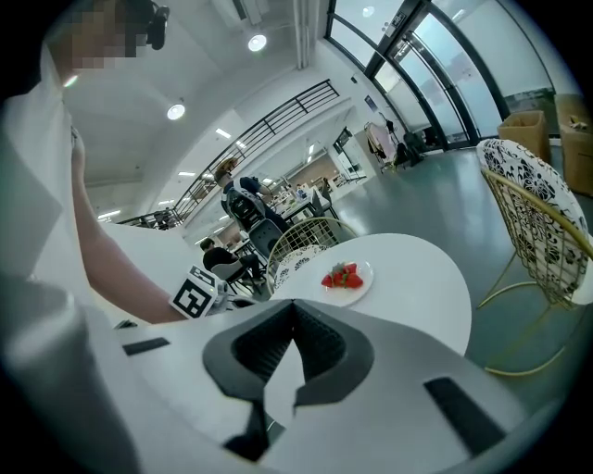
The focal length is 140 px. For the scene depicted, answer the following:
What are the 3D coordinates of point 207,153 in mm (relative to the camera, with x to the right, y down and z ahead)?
(-3303, -2982, 4271)

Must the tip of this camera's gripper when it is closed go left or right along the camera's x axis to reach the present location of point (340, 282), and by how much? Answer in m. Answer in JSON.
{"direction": "right", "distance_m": 0.114}

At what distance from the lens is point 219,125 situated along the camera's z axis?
12.648ft

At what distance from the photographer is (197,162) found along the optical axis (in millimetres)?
4381

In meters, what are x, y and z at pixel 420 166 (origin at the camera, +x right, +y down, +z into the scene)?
(2.757, -1.502, 2.337)

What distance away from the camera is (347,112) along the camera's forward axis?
391.3cm

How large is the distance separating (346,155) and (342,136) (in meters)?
0.839

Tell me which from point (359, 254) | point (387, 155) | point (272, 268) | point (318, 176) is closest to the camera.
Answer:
point (359, 254)

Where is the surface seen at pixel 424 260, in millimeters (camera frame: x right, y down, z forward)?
(265, 56, 227)

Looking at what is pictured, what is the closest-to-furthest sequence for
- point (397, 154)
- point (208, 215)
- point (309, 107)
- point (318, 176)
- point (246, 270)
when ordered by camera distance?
point (246, 270), point (397, 154), point (309, 107), point (208, 215), point (318, 176)

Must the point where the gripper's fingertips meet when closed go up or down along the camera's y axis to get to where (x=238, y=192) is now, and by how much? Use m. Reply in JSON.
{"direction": "up", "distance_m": 0.467}

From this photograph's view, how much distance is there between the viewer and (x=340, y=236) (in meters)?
2.233

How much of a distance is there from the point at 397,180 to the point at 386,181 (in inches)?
14.12

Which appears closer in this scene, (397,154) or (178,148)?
(397,154)

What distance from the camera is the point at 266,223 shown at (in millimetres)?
1414

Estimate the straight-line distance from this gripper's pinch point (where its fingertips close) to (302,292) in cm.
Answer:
32.9

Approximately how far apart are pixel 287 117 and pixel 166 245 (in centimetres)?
515.9

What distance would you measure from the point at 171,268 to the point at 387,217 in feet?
14.247

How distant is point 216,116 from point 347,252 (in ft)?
19.190

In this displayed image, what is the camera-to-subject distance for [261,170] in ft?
15.381

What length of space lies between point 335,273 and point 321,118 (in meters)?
4.956

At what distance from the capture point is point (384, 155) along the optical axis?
326.2cm

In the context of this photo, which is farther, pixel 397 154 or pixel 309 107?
pixel 309 107

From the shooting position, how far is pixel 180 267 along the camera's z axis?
270.8 centimetres

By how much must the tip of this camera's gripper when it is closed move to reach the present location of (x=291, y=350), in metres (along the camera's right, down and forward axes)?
(-0.003, 0.190, 0.135)

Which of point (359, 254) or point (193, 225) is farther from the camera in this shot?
point (193, 225)

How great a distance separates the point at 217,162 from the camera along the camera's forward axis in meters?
4.449
